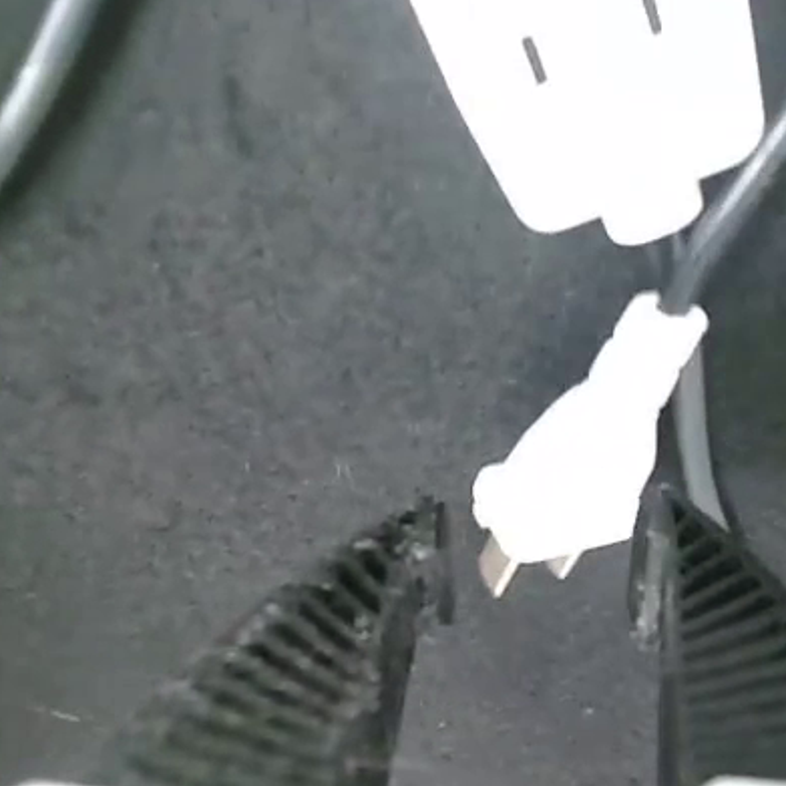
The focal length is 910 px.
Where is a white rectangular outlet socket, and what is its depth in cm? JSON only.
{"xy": [598, 53], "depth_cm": 9.4}
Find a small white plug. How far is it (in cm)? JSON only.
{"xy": [561, 497], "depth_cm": 12.2}
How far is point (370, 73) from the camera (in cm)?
11.1
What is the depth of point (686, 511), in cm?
12.4
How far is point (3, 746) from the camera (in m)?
0.188
